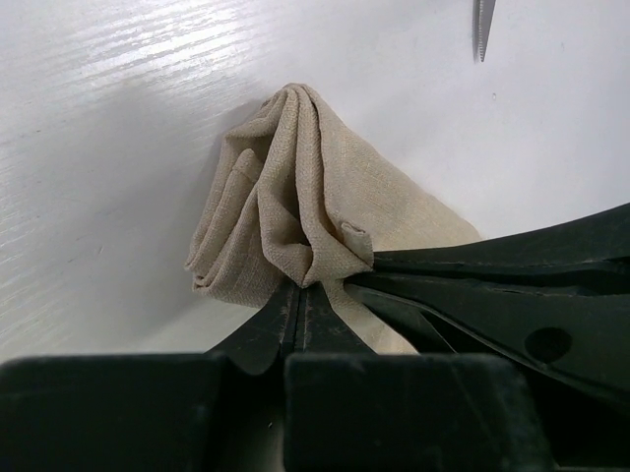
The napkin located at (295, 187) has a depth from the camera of 14 cm.
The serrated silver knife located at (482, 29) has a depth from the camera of 23 cm.
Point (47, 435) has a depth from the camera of 3 cm.
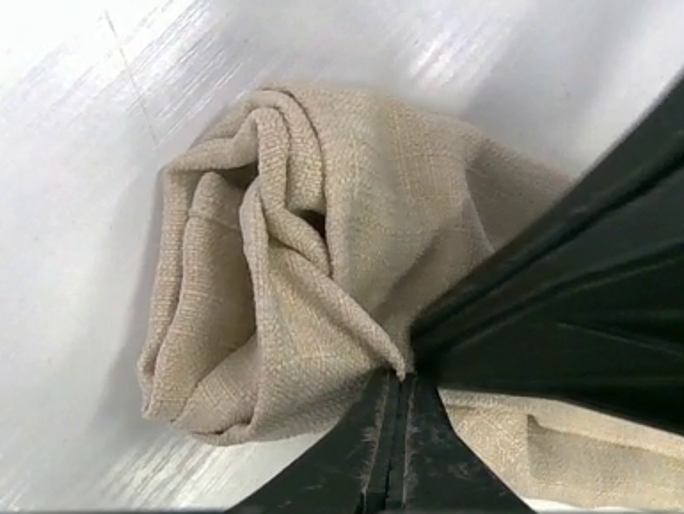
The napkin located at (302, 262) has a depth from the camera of 14 cm.
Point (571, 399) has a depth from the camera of 14 cm.
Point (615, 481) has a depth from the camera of 20 cm.
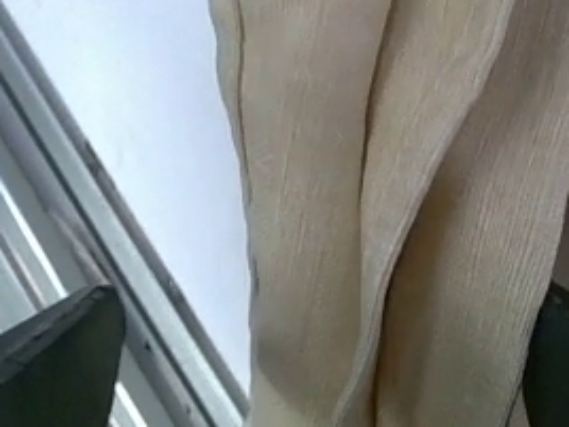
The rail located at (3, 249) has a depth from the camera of 27 cm.
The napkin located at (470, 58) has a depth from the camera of 13 cm.
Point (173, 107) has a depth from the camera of 21 cm.
